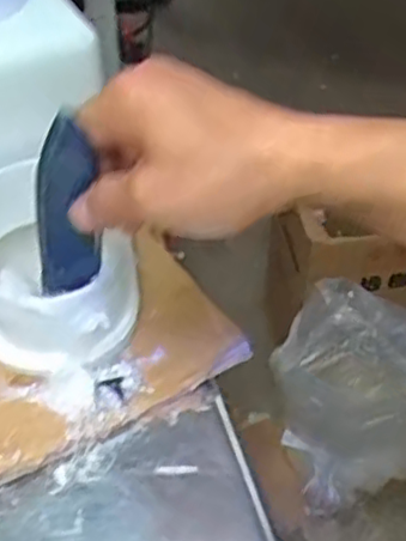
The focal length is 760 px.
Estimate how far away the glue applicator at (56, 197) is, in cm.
38.7
